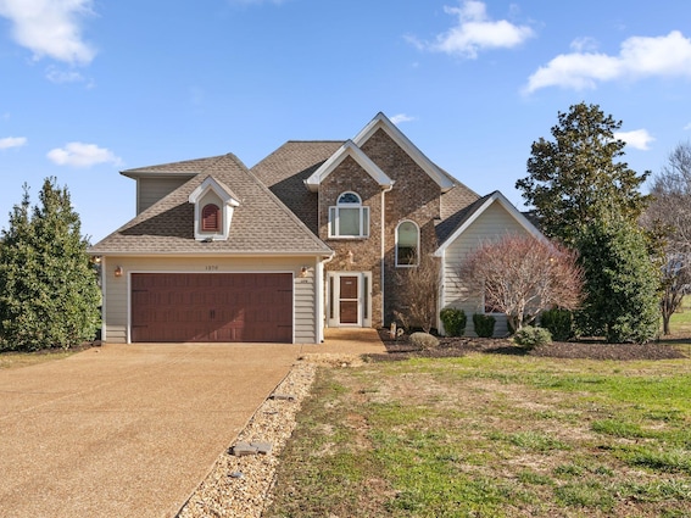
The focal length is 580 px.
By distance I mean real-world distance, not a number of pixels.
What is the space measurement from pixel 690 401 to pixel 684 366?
5.18 m

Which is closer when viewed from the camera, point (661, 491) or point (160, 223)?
point (661, 491)

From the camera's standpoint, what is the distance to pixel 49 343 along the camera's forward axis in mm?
16189

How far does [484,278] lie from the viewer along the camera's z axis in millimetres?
18096

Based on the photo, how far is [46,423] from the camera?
313 inches

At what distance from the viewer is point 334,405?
911cm

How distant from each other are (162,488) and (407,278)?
1696 cm

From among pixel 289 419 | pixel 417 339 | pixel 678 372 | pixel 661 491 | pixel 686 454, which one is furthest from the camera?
pixel 417 339

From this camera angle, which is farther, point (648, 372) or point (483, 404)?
point (648, 372)

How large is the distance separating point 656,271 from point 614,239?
2795 mm

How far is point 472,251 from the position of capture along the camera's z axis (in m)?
20.1

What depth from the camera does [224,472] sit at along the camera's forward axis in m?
5.86

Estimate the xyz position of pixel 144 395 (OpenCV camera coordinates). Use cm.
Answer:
(-351, 238, 997)

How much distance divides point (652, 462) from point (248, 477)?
424 cm

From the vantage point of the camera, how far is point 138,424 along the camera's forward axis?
25.9 ft

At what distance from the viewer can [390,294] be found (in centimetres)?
2242

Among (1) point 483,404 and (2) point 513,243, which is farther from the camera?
(2) point 513,243

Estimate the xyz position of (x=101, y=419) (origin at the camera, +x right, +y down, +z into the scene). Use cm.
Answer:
(-349, 230, 817)

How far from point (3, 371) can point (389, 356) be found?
9.15 m

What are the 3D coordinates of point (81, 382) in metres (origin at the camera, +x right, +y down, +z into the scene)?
(-5.29, 2.46, 11.42)

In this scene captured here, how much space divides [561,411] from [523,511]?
415 centimetres

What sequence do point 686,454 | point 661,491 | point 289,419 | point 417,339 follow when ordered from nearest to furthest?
point 661,491
point 686,454
point 289,419
point 417,339

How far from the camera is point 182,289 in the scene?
17927mm
